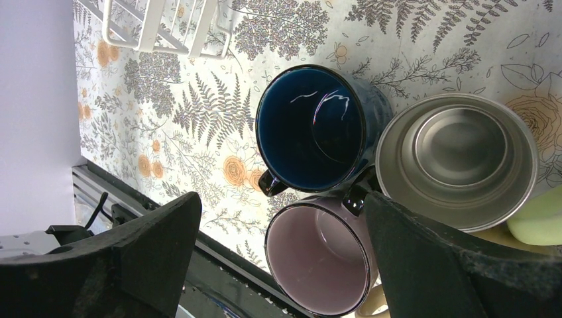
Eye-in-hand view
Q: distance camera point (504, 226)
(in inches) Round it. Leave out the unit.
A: 7
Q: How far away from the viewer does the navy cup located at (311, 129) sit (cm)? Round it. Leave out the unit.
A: 28
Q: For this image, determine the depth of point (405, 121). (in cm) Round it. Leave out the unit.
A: 19
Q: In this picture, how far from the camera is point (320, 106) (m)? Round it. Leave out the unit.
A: 0.27
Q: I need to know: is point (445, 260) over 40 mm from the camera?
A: Yes.
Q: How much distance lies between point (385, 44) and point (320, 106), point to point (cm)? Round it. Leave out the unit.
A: 8
